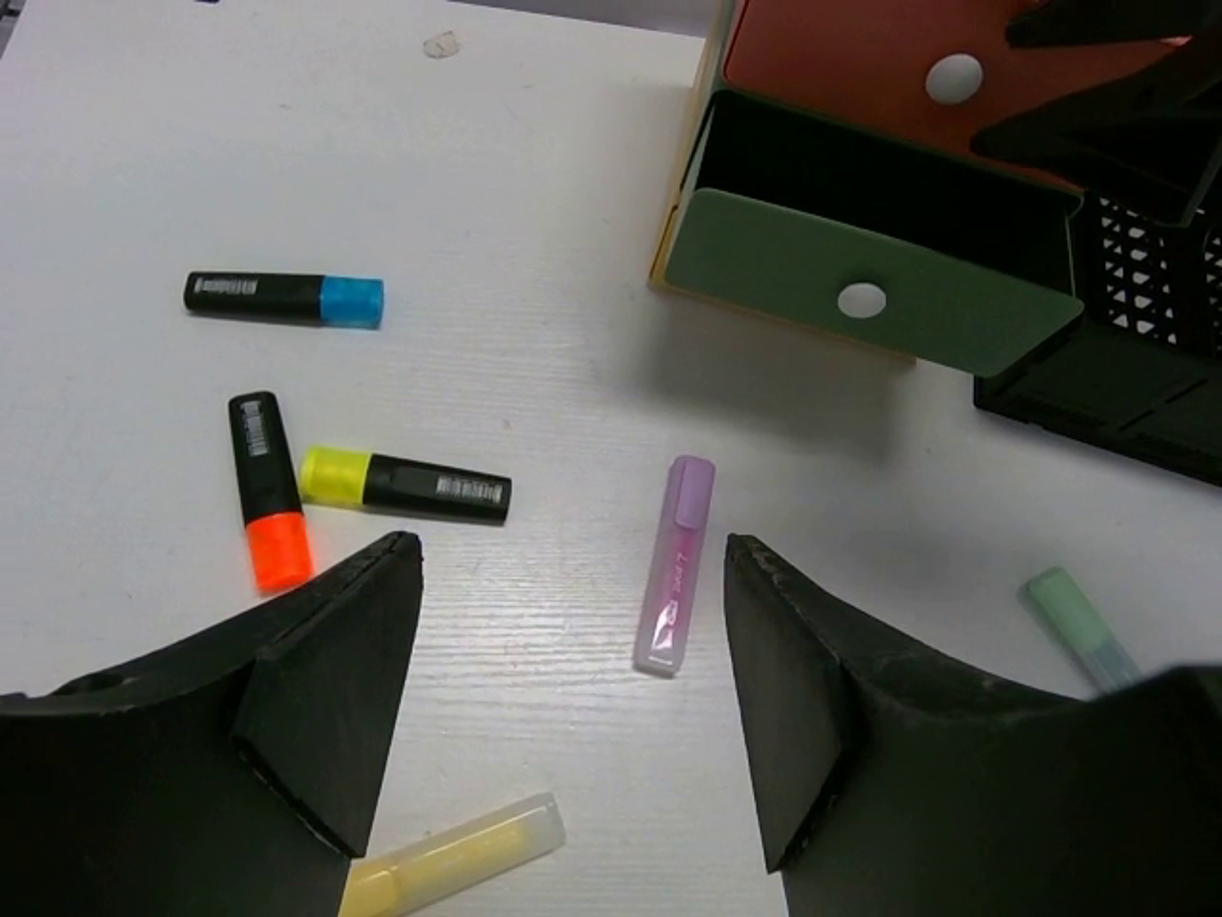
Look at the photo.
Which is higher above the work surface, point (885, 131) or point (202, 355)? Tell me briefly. It's point (885, 131).
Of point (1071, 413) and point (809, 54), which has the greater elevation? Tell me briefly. Point (809, 54) is higher.
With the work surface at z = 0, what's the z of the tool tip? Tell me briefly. The tips are 23.2 centimeters up.
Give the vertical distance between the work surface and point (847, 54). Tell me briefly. Its height is 17.9 centimeters.
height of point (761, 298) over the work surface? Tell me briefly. It's 8.8 centimeters up.
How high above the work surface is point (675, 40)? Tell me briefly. Its height is 0.0 centimeters.
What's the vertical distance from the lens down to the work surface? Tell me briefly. The camera is at 37.4 centimeters.
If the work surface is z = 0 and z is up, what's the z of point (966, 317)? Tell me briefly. It's 11.5 centimeters up.
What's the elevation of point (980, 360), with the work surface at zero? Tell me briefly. Its height is 8.6 centimeters.
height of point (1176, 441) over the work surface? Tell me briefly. It's 2.7 centimeters up.
